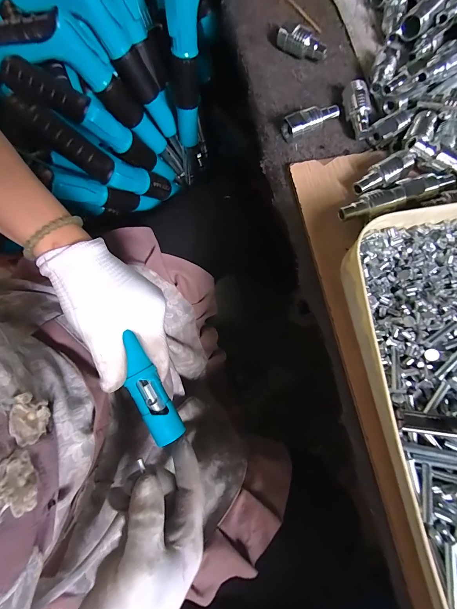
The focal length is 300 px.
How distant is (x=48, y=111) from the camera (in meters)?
0.320

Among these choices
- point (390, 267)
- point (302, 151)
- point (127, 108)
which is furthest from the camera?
point (127, 108)

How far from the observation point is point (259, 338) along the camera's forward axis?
81.8cm

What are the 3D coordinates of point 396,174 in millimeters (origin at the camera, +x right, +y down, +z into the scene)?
(141, -109, 248)

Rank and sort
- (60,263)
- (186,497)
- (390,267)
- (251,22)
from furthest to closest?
(251,22) → (186,497) → (60,263) → (390,267)

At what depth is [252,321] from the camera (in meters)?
0.812

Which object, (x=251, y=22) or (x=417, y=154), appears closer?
(x=417, y=154)

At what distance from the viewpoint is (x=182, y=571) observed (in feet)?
0.695

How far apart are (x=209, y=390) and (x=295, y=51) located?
51.1cm

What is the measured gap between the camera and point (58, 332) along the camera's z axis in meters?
0.315

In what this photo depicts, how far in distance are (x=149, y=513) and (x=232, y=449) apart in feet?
0.635

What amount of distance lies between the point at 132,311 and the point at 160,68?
0.495 metres

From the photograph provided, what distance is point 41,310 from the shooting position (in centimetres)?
32.4

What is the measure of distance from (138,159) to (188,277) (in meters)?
0.179

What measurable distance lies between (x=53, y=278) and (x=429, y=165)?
317mm

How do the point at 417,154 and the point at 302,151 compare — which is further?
the point at 302,151

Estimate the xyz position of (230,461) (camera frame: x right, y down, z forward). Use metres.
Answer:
(0.002, 0.199, 0.377)

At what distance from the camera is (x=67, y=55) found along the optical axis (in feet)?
1.137

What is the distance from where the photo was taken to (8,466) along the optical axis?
0.568 feet

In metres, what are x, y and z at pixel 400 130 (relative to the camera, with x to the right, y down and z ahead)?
(0.154, -0.156, 0.265)

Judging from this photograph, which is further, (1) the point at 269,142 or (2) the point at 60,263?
(1) the point at 269,142

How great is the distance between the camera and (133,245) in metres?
0.401

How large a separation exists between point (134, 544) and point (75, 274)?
0.197m
